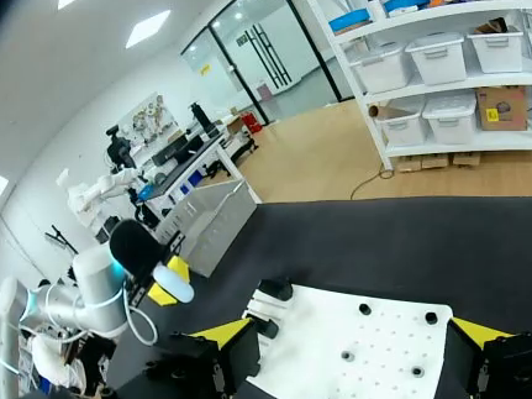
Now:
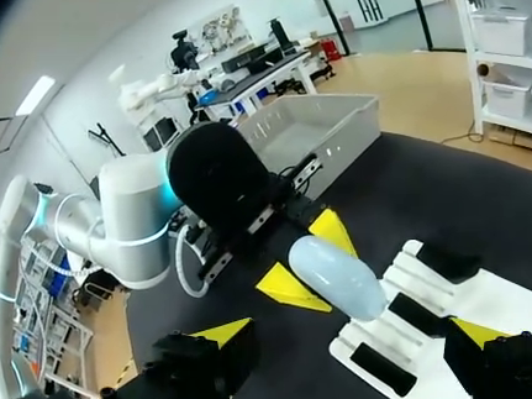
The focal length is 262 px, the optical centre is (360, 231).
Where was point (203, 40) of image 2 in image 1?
[134, 132]
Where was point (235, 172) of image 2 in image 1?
[141, 257]
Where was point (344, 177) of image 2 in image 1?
[232, 246]
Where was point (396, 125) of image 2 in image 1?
[312, 184]
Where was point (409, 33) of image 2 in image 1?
[318, 90]
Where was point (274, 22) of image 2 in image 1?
[194, 106]
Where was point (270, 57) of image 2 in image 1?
[193, 145]
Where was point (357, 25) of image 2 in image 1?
[273, 91]
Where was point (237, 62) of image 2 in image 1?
[164, 154]
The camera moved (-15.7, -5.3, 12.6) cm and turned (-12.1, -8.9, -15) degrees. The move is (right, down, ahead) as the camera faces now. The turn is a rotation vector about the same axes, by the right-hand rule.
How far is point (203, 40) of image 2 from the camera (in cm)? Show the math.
Same point in image 1: (134, 132)
Lens distortion: too large to triangulate
Depth by eye ≈ 270.7 cm
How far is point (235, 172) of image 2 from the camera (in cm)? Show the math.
Same point in image 1: (141, 257)
Lens distortion: too large to triangulate
Depth by eye ≈ 18.0 cm
